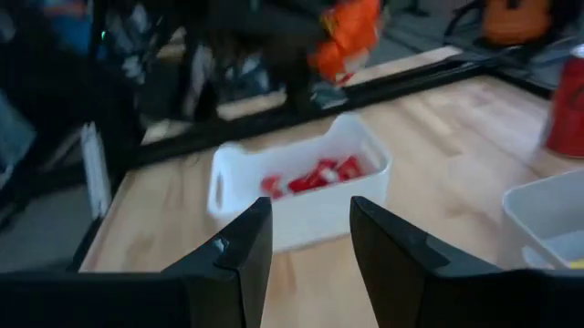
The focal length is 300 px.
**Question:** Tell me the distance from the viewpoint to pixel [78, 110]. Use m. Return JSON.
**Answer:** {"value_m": 0.483}

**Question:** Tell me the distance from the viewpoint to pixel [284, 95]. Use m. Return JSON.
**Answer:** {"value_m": 0.693}

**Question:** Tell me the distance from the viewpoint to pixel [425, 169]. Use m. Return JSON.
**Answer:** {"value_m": 0.400}

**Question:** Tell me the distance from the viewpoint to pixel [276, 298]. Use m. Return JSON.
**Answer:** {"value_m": 0.296}

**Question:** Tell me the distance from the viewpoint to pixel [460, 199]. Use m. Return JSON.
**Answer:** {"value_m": 0.346}

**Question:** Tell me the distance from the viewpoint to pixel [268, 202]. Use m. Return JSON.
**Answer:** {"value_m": 0.099}

